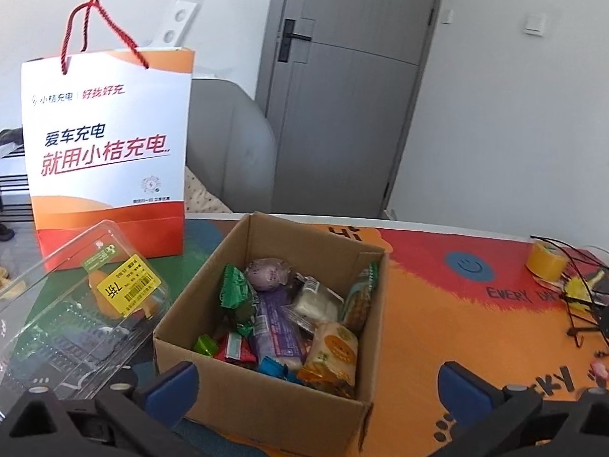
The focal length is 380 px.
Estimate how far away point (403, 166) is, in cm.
208.2
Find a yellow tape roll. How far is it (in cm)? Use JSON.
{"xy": [545, 262], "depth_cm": 61.0}
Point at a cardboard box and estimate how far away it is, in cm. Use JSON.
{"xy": [282, 414], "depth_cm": 24.0}
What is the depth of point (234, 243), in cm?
36.4
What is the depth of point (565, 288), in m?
0.58
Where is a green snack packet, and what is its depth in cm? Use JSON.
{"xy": [238, 296], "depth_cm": 32.7}
